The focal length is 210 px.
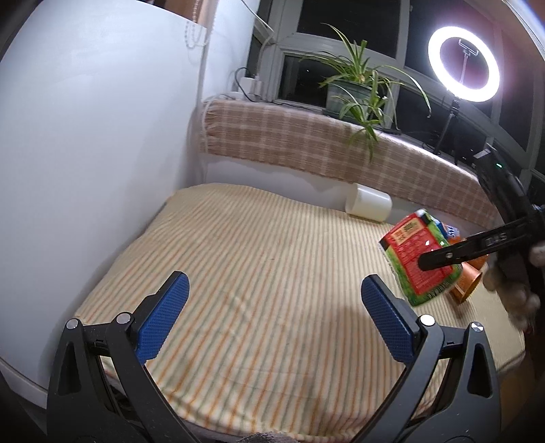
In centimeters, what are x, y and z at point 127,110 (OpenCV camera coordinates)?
(-22.8, -16.4, 23.8)

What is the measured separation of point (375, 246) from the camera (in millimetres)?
371

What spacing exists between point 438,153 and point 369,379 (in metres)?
0.605

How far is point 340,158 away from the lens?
1.461 feet

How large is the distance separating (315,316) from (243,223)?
202 millimetres

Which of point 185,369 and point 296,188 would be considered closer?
point 185,369

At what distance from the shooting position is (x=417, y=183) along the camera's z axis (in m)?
0.429

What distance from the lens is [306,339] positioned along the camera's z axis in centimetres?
20.0

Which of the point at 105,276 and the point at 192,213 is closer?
the point at 105,276

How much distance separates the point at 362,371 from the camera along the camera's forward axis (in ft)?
0.544

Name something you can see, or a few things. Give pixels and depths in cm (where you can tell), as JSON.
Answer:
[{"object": "white cup", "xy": [369, 207], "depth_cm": 42.7}, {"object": "plant", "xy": [354, 95]}, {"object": "copper cup", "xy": [467, 290]}, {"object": "striped cloth", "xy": [255, 272], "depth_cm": 27.5}, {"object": "plaid-covered ledge", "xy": [306, 146], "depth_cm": 44.8}, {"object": "ring light", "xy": [463, 63]}]

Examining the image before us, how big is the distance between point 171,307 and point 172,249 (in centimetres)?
21.5

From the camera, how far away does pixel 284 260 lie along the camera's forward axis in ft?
1.007

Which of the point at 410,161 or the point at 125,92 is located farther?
the point at 410,161

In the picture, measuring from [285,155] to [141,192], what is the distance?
31.9cm

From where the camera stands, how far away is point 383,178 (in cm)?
44.5

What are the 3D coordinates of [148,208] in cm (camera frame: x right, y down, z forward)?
(-25.0, -1.6, 36.9)

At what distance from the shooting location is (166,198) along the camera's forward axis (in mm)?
429
